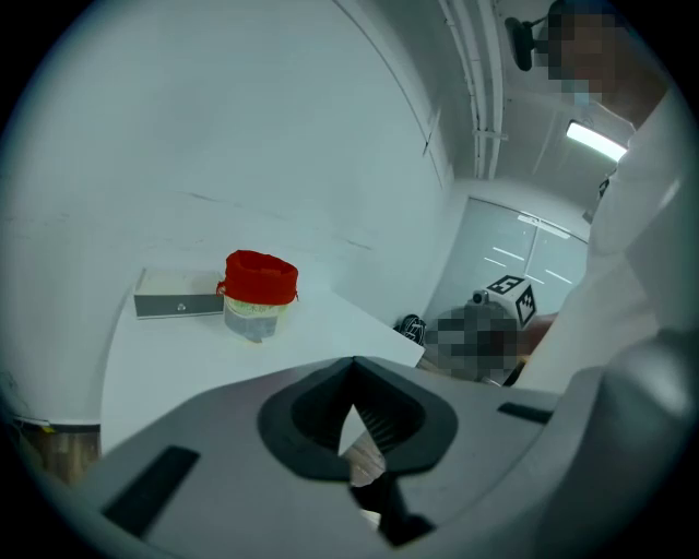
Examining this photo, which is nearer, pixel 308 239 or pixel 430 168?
pixel 308 239

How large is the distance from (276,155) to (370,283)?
106.3 cm

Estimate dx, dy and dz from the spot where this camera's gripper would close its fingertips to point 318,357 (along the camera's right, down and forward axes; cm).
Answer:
(-9.8, 15.4, 29.6)

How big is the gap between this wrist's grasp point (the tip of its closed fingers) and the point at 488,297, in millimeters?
269

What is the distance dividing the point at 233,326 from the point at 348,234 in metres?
0.728

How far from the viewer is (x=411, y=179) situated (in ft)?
3.754

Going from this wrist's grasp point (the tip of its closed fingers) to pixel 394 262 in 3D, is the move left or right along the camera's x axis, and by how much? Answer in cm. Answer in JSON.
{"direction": "right", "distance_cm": 39.0}

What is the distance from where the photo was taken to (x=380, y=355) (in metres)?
0.509

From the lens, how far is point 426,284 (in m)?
2.381

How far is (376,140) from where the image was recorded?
2.396 feet

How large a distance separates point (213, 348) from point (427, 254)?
2521 millimetres

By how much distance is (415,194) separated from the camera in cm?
129.5

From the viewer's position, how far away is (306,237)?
70.2 centimetres

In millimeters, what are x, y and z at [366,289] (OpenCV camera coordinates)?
(114, 82, 1315)

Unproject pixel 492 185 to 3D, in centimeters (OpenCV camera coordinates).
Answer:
(199.9, -136.0, 172.8)

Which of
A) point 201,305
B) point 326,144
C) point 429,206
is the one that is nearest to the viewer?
point 201,305

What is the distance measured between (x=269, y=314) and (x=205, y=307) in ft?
0.669

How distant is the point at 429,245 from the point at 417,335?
4.263 ft

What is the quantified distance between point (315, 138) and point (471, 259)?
7.733 feet

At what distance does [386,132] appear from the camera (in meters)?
0.753

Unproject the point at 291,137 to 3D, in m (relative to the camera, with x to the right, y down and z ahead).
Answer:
(-0.217, -0.508, 0.453)

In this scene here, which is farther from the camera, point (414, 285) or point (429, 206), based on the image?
point (414, 285)

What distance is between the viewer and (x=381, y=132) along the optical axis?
72.9 centimetres

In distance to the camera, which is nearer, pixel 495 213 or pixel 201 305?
pixel 201 305

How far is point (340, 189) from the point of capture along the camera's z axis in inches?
28.45

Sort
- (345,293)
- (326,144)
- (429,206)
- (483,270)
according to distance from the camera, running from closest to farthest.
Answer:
(326,144) < (345,293) < (429,206) < (483,270)

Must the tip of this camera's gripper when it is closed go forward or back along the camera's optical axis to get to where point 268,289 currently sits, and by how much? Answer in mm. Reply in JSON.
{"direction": "forward", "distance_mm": 228}
